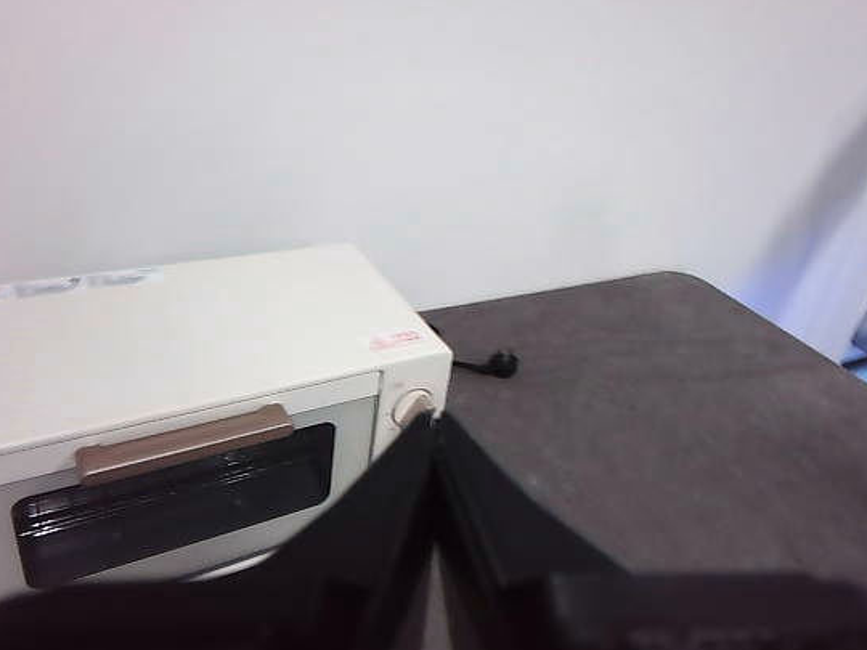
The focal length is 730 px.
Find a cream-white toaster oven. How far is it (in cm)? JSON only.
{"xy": [151, 421], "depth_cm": 47.8}
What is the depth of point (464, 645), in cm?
9.7
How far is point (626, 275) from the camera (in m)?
1.21
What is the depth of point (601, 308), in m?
1.10
